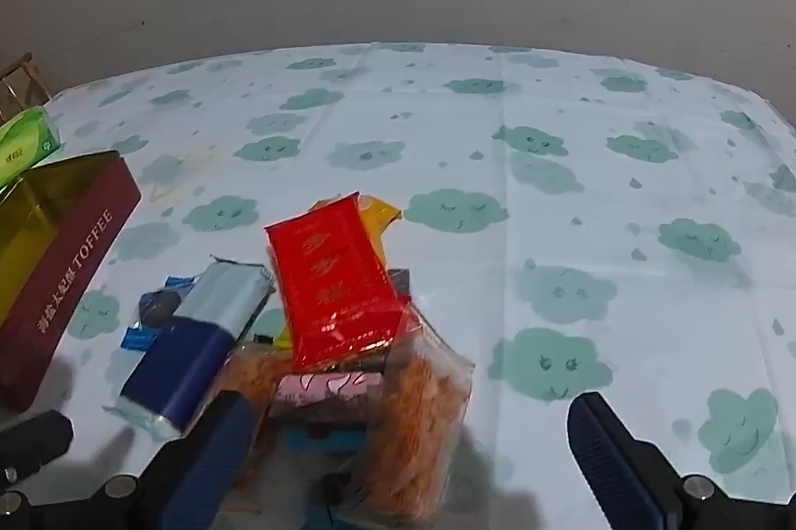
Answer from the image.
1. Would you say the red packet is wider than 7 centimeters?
No.
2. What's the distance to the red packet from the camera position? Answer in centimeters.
21.2 centimeters.
